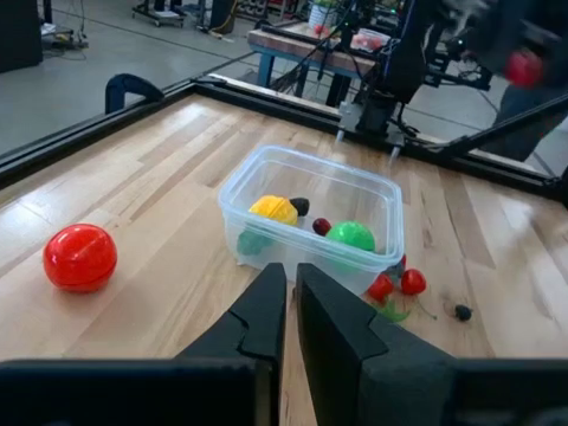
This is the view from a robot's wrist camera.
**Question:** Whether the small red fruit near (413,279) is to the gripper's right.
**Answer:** Yes

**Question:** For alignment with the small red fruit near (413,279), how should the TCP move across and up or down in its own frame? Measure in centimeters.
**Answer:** To line the gripper up with the small red fruit near (413,279) in its own frame, it should move 13.7 centimeters right and 13.1 centimeters down.

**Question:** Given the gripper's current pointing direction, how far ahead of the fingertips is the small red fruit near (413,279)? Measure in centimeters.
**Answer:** The small red fruit near (413,279) is 23.5 centimeters ahead.

